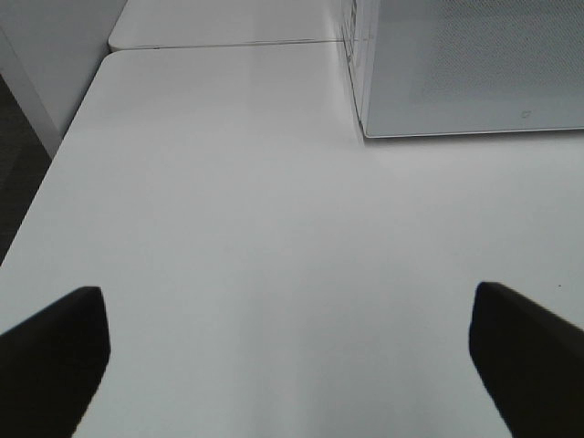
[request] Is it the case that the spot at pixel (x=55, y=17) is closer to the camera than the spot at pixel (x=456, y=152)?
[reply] No.
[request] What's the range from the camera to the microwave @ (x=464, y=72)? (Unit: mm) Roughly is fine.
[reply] ~439 mm.
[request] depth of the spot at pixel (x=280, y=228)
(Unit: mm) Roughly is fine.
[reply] ~438 mm.
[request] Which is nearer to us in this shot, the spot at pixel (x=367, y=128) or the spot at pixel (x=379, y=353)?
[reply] The spot at pixel (x=379, y=353).
